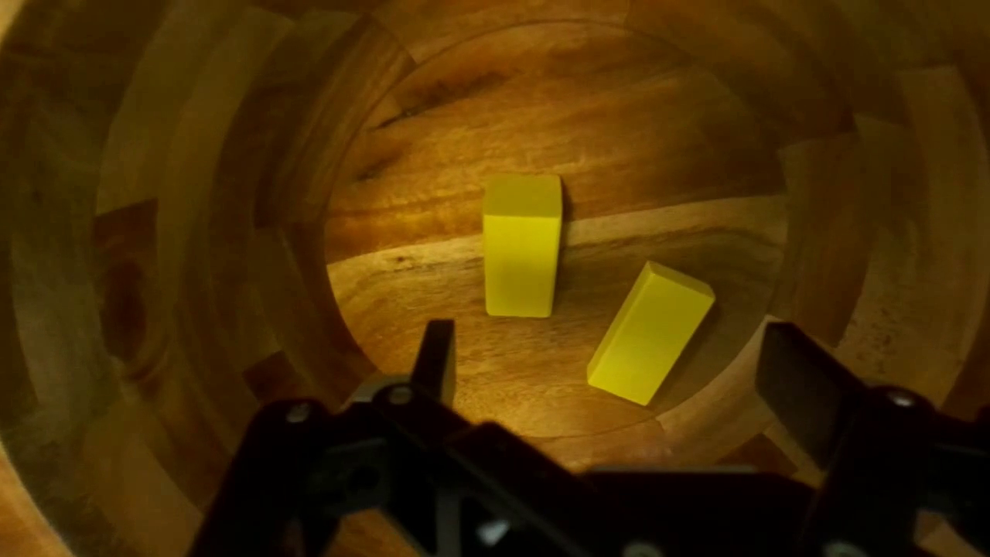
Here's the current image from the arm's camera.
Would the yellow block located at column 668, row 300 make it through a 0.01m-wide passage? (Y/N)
N
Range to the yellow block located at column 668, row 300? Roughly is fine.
About 23cm from the camera.
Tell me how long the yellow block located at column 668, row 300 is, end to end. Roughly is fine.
Best guess, 6cm.
